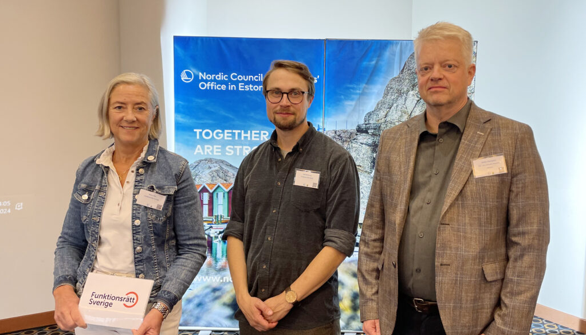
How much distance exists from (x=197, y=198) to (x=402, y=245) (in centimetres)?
84

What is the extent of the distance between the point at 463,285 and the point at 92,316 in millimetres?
1295

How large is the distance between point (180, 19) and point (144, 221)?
2.87 m

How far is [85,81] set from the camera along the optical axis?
363cm

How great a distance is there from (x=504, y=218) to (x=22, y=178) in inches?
142

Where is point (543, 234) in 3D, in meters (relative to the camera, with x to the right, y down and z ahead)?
(0.82, 0.22, 1.30)

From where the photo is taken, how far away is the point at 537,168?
1320 millimetres

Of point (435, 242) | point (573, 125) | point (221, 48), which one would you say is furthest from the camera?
point (573, 125)

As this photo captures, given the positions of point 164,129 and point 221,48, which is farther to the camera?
point 164,129

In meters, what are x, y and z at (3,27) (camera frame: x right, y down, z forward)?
(-2.34, -1.13, 3.22)

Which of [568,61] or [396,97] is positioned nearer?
[396,97]

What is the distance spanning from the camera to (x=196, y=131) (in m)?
3.05

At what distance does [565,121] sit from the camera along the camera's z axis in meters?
3.62

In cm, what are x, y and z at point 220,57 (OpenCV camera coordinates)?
(-55, -83, 302)

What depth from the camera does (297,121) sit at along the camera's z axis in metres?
1.76

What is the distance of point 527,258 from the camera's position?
51.1 inches

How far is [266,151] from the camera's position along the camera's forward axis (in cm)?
189

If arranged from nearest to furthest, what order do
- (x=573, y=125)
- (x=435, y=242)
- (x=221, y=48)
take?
(x=435, y=242), (x=221, y=48), (x=573, y=125)

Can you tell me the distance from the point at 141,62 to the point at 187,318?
2.36 m

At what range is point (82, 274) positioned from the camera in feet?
5.13

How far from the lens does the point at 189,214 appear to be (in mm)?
1596

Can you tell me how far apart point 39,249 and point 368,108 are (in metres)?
3.05

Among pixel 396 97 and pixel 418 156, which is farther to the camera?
pixel 396 97
